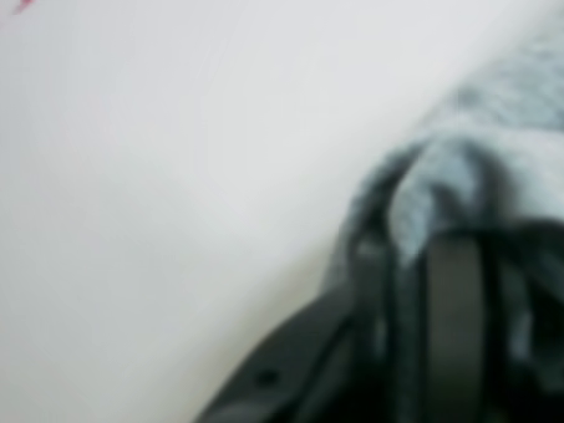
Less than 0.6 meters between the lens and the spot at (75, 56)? yes
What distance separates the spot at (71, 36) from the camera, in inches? 12.6 inches
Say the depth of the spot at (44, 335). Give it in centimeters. 31.2 centimeters
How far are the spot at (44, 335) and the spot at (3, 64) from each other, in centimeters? 12.4 centimeters
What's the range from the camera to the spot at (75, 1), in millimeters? 321 millimeters
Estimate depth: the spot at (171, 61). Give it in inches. 11.1 inches
